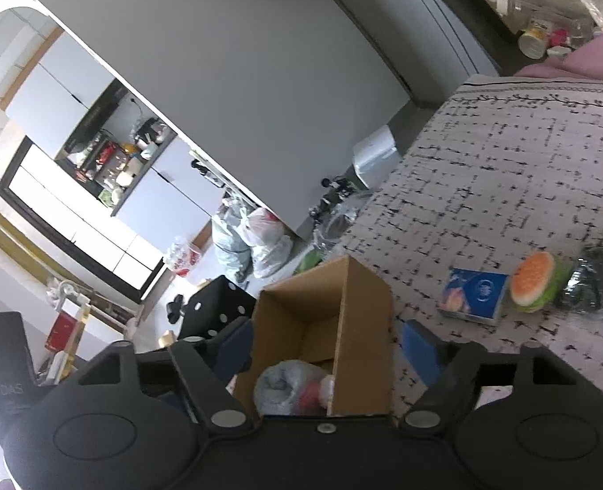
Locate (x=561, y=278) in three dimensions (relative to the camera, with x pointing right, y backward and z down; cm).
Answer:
(23.0, -22.7, 3.0)

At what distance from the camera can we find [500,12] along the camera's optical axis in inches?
17.48

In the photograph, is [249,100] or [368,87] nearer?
[249,100]

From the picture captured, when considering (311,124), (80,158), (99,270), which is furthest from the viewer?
(99,270)

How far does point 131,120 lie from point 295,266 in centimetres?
206.3

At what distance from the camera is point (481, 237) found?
0.344m

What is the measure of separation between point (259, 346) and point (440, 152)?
38.6cm

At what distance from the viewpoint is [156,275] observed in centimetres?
294.2

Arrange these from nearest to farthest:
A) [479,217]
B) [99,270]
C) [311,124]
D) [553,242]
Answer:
[553,242] → [479,217] → [311,124] → [99,270]

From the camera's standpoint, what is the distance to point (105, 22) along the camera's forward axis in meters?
0.908

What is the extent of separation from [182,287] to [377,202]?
2.122m

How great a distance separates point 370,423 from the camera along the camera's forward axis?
0.181ft

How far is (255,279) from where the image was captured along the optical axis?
1605mm

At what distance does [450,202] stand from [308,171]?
1.080 metres

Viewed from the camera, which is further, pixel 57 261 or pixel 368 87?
pixel 57 261

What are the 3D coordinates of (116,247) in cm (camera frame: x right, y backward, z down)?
(-171.1, -272.0, 2.0)

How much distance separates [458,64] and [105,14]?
4.681 feet

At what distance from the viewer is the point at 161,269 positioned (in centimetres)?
293.2

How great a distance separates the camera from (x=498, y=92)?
0.437 metres

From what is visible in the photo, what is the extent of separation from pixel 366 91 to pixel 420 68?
281mm

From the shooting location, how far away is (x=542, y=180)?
308mm

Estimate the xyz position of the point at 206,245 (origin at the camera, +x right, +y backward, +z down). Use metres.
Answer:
(-0.727, -2.454, 0.000)

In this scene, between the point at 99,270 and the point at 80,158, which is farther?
the point at 99,270
